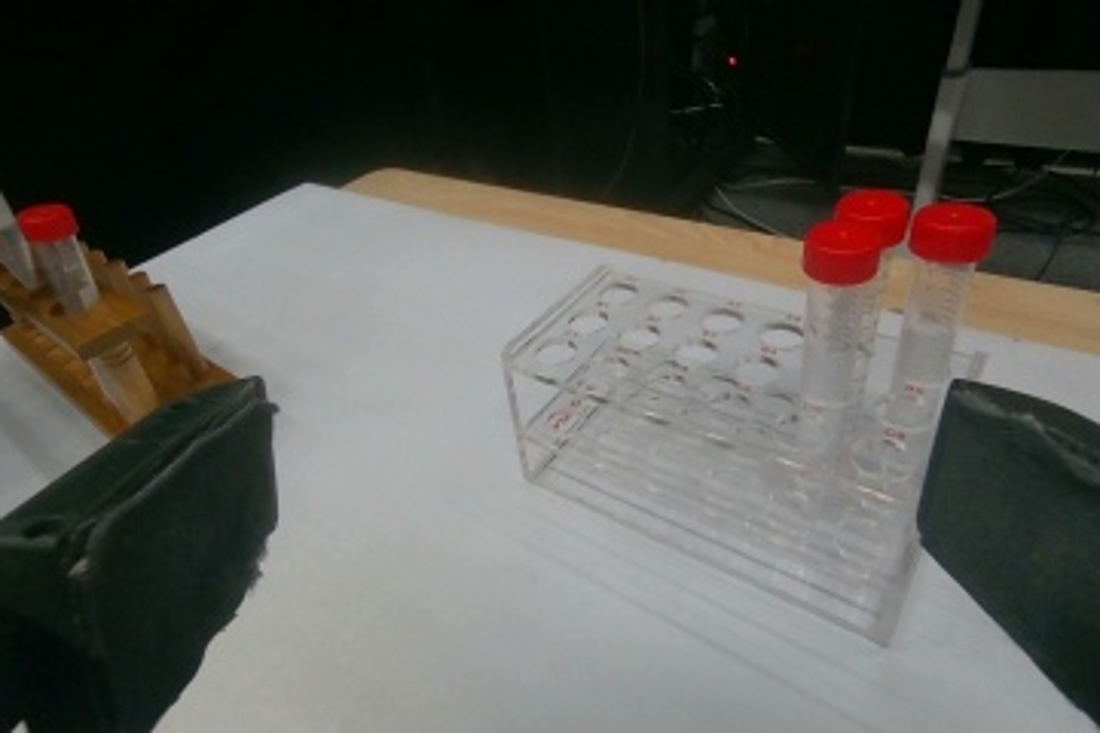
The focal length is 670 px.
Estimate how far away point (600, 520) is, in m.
0.282
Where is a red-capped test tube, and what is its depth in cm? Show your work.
Location: (954, 227)
Endpoints: (927, 425), (956, 204)
Apparent size = √((956 - 927)² + (425 - 204)²) = 223 px
Actual size ≈ 6.8 cm
Distance = focal length · actual size / apparent size = 670 · 6.8 / 223 = 20.4 cm
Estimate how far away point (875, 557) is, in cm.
23.8
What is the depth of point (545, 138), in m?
1.592
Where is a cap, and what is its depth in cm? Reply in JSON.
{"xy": [50, 224], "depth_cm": 29.1}
